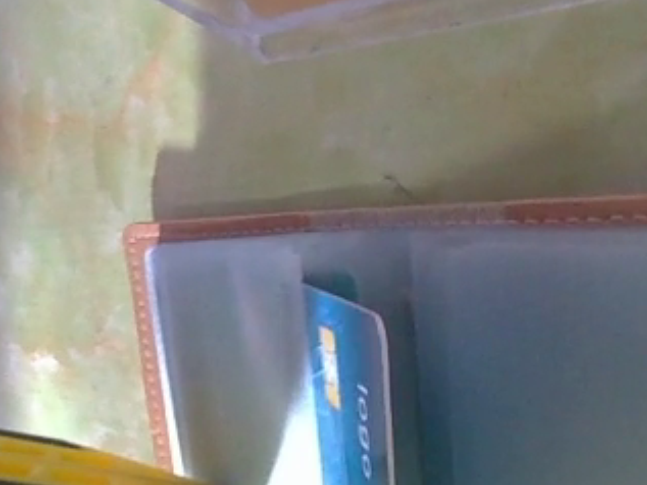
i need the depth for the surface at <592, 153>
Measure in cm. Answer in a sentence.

The estimated depth of the surface at <592, 153> from the camera is 10.2 centimetres.

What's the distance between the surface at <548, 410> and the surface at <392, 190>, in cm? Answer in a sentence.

The distance from the surface at <548, 410> to the surface at <392, 190> is 4.5 centimetres.

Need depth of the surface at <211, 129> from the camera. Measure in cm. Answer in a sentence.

Measured from the camera, the surface at <211, 129> is 16.2 centimetres away.

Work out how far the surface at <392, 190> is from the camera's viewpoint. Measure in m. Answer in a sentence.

The surface at <392, 190> has a depth from the camera of 0.128 metres.

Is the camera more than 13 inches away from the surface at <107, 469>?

No.

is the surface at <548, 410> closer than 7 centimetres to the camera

No.

